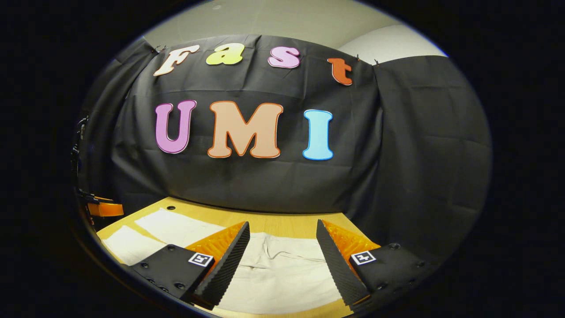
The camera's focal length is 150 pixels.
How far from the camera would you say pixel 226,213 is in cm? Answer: 65.8 centimetres
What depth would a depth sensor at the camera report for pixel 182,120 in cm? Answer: 55.1 centimetres
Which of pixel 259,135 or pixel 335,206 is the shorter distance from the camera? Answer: pixel 259,135
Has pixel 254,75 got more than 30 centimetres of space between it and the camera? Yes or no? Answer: yes
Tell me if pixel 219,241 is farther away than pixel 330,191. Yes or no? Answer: no
